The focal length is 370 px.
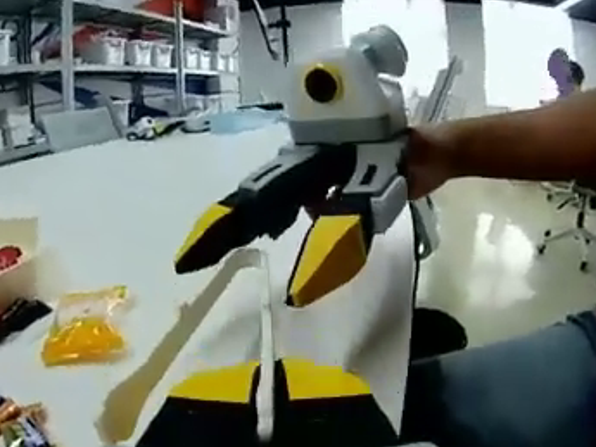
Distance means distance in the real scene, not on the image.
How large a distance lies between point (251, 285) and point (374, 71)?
0.171 metres

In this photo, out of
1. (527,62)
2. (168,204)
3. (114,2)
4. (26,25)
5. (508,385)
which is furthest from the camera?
(527,62)

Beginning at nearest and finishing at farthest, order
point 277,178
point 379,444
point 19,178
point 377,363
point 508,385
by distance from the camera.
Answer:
point 379,444, point 377,363, point 277,178, point 508,385, point 19,178

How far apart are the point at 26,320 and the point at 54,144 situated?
1598mm

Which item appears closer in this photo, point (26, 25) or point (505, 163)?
point (505, 163)

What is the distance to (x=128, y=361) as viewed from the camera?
194 millimetres

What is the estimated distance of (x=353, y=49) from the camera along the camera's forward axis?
199 mm

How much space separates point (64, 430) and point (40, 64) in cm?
277.7

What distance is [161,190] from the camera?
55.9 cm

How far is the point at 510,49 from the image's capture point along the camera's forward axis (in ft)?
12.881

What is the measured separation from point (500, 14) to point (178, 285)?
5.383 meters

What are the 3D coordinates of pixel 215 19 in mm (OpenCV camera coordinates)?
(-961, -2441, 3804)

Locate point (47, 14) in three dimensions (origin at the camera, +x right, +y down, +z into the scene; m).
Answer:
(-1.934, -1.620, 1.995)

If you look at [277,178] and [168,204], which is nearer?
[277,178]

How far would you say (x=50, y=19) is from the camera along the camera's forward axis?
2053mm

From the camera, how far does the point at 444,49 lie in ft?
14.081

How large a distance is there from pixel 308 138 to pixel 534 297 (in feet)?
5.625

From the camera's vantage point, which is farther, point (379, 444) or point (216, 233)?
point (216, 233)

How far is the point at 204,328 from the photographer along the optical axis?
0.726 feet

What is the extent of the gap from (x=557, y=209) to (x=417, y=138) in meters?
3.060

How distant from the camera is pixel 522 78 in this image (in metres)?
3.983

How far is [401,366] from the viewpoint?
188 millimetres

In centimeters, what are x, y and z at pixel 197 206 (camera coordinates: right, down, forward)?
(-13.1, -2.2, 46.6)
